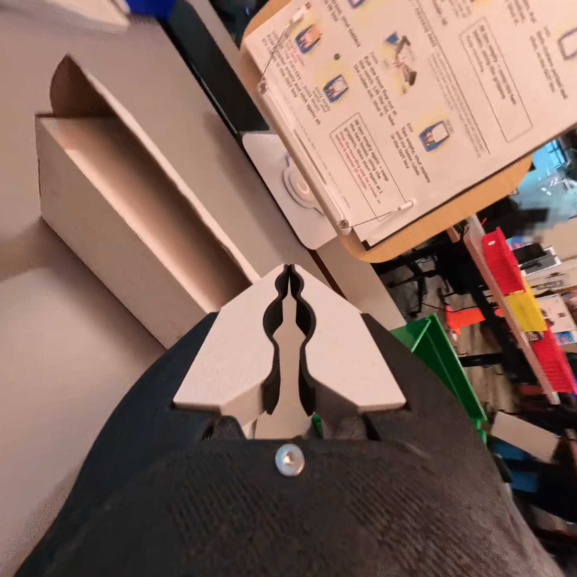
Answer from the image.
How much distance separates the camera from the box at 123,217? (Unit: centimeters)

about 14.2 centimeters

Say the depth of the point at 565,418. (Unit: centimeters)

about 252.2 centimeters

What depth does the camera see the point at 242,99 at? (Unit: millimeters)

about 448 millimeters

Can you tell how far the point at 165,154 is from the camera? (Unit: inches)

about 11.8 inches

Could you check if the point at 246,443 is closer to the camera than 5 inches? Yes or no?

yes

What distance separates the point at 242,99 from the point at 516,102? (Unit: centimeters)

about 40.5 centimeters

